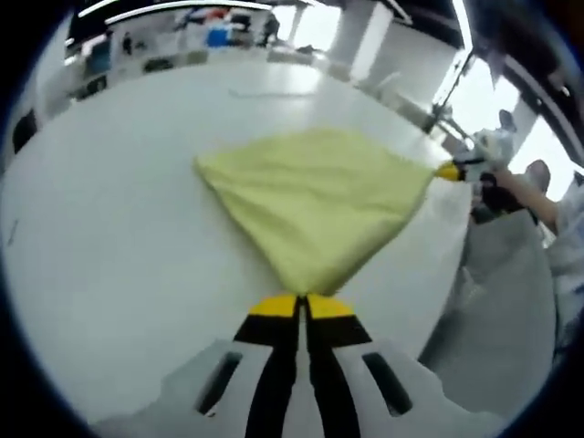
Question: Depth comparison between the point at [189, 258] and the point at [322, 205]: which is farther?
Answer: point at [322, 205]

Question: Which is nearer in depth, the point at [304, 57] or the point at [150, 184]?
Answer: point at [150, 184]

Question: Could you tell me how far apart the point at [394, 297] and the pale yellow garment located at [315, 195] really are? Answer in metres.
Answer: 0.147

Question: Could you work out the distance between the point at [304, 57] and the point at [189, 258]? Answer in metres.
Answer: 3.220

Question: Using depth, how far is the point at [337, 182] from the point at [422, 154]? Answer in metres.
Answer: 0.420

